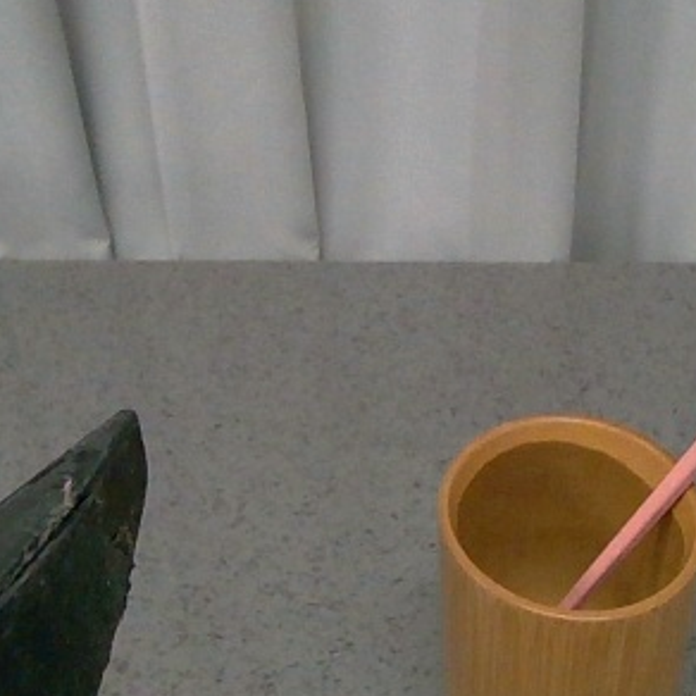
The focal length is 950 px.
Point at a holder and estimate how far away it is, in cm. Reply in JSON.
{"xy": [561, 690], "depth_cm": 26.7}
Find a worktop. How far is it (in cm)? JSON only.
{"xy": [151, 353], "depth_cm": 55.1}
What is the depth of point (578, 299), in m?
0.60
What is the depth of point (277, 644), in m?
0.39
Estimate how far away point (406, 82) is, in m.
0.59
